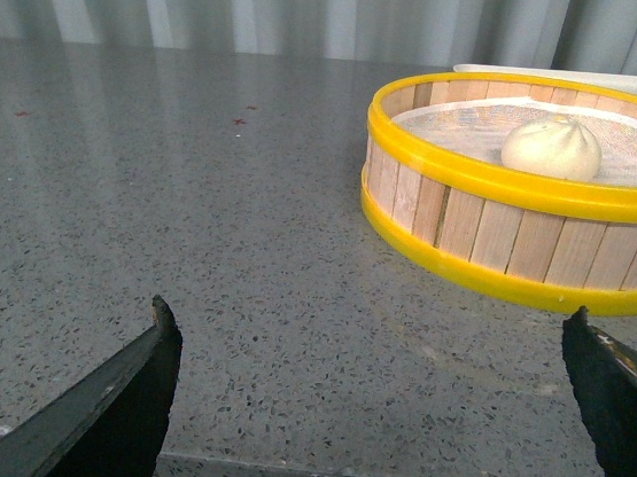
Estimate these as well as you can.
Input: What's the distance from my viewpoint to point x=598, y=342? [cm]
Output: I'd say 8.8 centimeters.
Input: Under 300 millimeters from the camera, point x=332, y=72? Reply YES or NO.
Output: NO.
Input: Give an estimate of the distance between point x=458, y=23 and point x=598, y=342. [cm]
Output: Around 70.7 centimeters.
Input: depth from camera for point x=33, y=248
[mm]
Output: Looks like 256 millimeters.
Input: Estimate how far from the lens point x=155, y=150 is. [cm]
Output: Around 38.0 centimeters.
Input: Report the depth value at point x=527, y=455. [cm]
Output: 15.6 centimeters from the camera.
